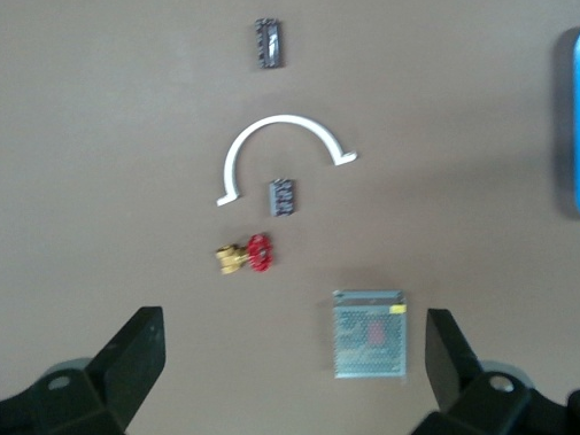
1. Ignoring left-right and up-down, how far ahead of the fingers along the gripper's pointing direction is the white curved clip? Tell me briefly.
43.9 cm in the pointing direction.
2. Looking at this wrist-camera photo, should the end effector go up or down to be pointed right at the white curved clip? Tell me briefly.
Looks like up.
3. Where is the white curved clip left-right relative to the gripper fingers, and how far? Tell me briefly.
Probably 2.1 cm to the right.
